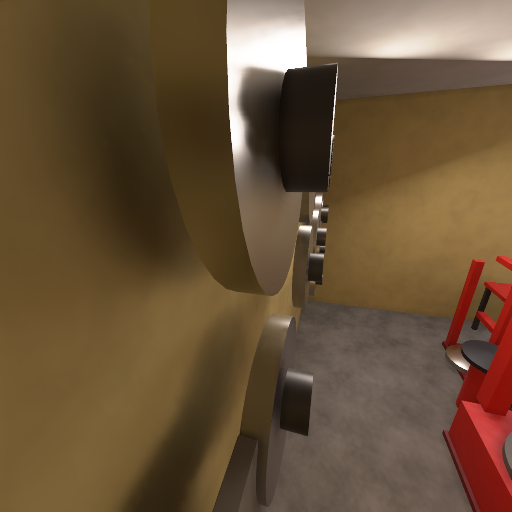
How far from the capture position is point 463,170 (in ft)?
9.813

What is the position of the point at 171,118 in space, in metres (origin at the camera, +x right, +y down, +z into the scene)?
(-0.065, -0.106, 0.188)

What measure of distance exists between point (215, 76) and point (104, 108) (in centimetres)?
25.2

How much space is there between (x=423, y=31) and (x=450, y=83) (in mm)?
1587

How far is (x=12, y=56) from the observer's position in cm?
23.4

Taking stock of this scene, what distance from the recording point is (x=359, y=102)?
3034 mm

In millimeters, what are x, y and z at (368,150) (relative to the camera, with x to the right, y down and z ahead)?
(1478, -1386, 3194)

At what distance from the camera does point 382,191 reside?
3.324 metres

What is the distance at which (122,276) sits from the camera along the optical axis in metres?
0.384

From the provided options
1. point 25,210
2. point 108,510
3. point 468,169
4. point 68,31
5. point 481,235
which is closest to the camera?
point 25,210

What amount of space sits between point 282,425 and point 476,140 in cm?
381.6

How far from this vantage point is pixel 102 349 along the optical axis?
359mm

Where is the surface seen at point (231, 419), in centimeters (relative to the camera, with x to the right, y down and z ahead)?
(-9.7, 65.1, 96.7)

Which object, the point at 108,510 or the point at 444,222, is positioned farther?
the point at 444,222

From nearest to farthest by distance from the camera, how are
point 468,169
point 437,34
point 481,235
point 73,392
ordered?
point 73,392, point 437,34, point 468,169, point 481,235

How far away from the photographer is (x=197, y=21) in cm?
16.5

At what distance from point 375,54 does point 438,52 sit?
1.463 ft

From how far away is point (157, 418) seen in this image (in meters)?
0.501

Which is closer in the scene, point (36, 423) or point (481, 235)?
point (36, 423)

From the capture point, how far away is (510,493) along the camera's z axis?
144.1 cm

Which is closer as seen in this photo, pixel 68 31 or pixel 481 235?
pixel 68 31

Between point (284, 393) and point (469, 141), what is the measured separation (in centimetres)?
374.4

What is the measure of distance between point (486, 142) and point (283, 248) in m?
3.791
